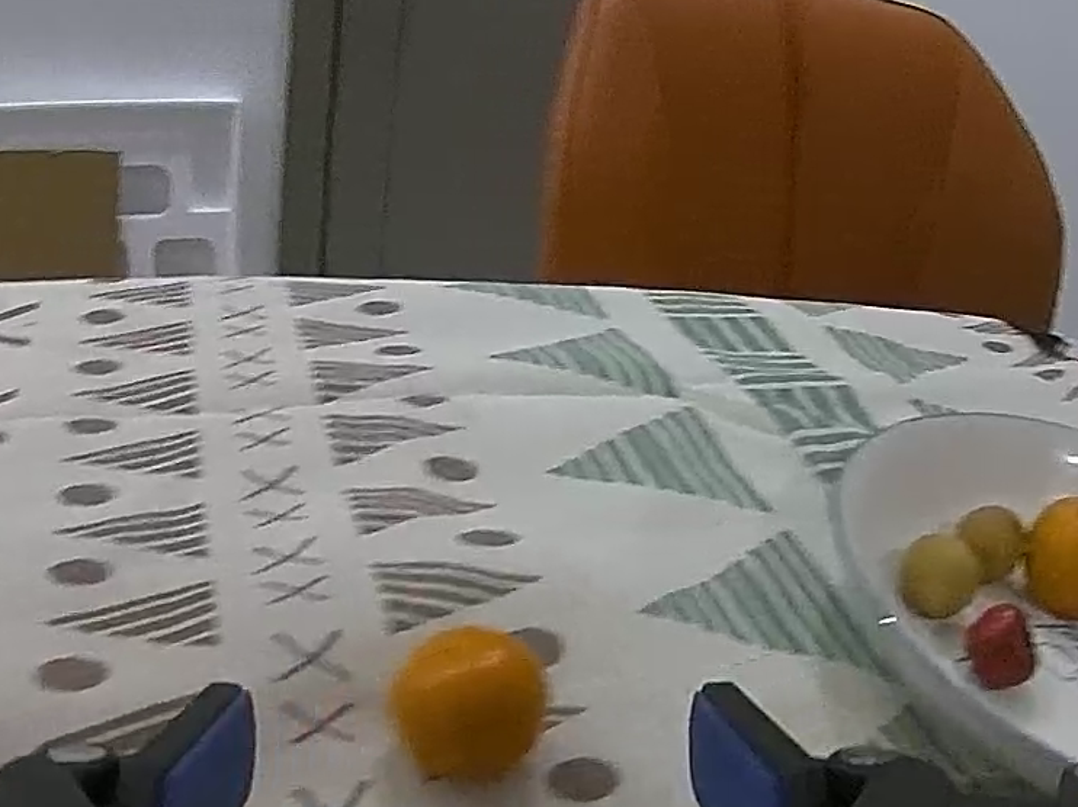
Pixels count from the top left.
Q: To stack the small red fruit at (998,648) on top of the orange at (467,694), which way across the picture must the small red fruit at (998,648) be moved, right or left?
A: Left.
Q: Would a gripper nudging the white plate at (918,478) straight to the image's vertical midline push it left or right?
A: Left.
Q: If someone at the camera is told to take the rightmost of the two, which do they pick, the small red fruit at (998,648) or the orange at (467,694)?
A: The small red fruit.
